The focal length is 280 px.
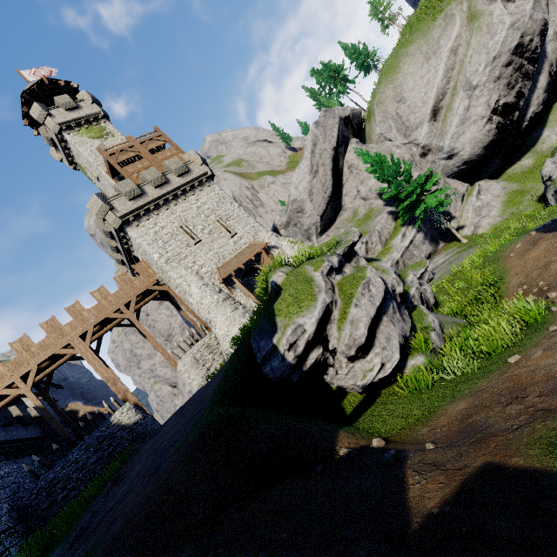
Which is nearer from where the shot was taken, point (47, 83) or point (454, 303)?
point (454, 303)

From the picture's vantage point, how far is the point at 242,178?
5831cm

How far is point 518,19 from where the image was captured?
2523cm

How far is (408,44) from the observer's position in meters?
33.3

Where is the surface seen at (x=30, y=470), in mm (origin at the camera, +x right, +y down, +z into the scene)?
(-15378, 11919, 17297)

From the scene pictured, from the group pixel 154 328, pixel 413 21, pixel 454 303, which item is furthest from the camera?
pixel 154 328

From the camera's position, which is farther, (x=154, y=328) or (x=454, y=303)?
(x=154, y=328)

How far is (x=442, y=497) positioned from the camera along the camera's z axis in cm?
339

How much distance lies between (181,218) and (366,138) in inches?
1128

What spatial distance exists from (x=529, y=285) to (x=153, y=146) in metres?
32.0

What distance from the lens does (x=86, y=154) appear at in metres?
29.2

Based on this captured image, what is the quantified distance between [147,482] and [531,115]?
42627 millimetres

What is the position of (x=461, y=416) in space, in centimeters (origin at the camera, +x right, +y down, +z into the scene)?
(386, 291, 587)

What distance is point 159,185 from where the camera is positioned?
25.5 m

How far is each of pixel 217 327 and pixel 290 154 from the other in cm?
5291

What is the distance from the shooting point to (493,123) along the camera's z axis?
28.0 m

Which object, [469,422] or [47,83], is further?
[47,83]

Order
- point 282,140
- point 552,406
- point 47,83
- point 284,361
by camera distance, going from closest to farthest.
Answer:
1. point 552,406
2. point 284,361
3. point 47,83
4. point 282,140

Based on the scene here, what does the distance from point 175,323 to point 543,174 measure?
52.4m

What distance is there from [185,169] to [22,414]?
25.4 meters

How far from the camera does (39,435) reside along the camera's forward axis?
24.1 meters

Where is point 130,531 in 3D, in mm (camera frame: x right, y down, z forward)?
(-2919, 5004, 5512)

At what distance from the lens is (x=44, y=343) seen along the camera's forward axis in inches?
823
